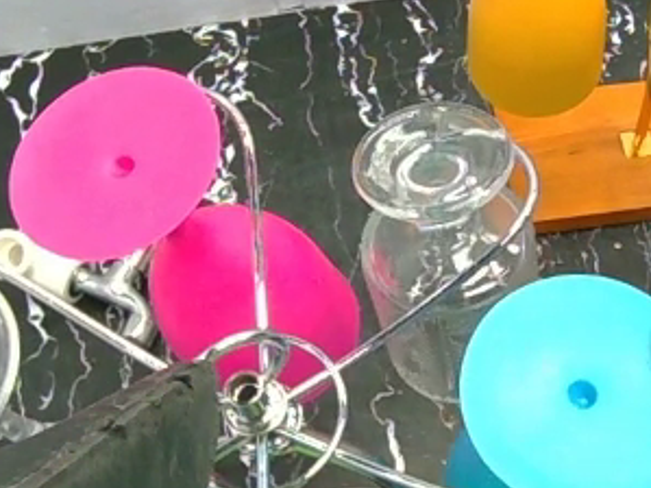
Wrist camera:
is the spot at (545, 129) more distant from the lens than the chrome rack at (255, 399)
(yes/no)

yes

Along the viewing direction, how far away is the spot at (70, 362)? Round it.

27 in

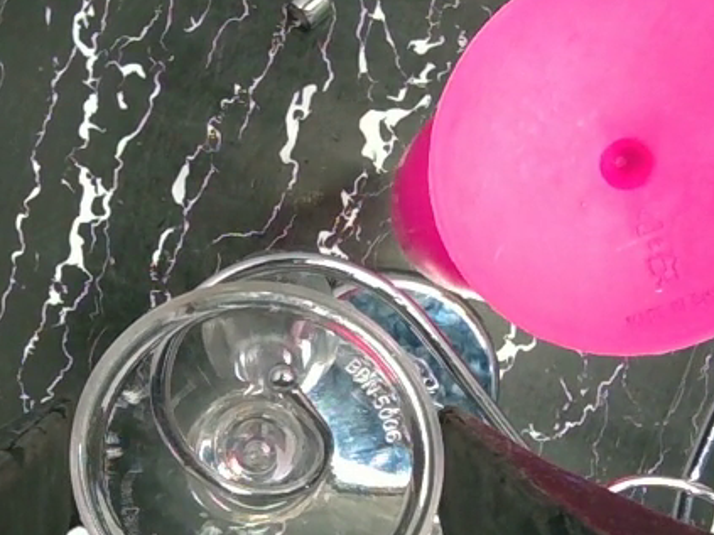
is the spot at (282, 471) more distant from the lens than the spot at (546, 498)
(yes/no)

yes

Along the viewing direction, how far away is the spot at (51, 453)? Round it.

5 in

